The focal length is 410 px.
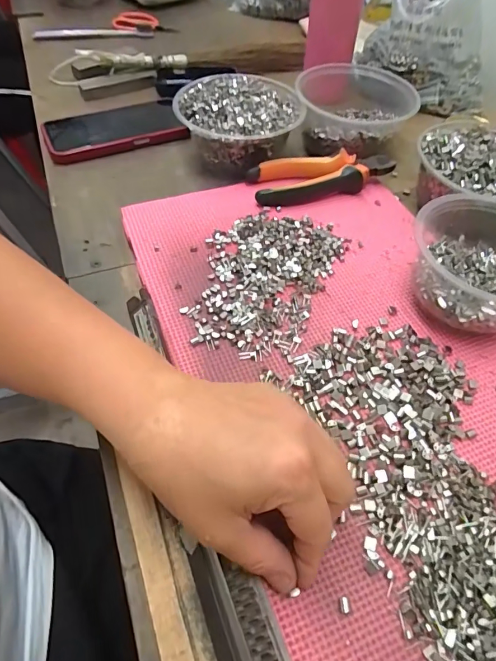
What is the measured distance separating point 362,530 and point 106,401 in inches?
6.35

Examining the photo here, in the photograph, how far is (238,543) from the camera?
7.47 inches

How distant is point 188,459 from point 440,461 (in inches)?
6.70

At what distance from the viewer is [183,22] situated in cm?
78.3

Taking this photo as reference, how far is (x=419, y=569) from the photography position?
0.225 m

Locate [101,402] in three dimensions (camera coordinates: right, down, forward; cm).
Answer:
(-7.0, 3.5, 19.6)

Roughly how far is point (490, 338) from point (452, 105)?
38.8cm

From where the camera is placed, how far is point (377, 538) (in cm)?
23.4

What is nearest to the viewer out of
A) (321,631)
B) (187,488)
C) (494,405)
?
(187,488)

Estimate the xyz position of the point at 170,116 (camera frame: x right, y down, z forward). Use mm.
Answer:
(-96, -265, 508)

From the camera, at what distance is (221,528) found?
185 millimetres

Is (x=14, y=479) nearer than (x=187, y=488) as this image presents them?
No

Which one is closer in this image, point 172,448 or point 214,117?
point 172,448

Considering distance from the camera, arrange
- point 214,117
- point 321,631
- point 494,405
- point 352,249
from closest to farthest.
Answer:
point 321,631
point 494,405
point 352,249
point 214,117

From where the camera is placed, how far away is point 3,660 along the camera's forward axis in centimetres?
26.4

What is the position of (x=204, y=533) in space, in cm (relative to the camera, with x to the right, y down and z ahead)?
(-2.0, 9.3, 18.7)

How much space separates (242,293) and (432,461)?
0.182 meters

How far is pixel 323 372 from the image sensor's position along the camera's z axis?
294 millimetres

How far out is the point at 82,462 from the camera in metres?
0.425

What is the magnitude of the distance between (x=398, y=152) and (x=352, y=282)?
0.235 meters

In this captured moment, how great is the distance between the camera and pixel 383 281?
1.170 ft

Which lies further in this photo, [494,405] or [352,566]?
[494,405]

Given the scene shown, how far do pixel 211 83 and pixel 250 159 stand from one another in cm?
9.1
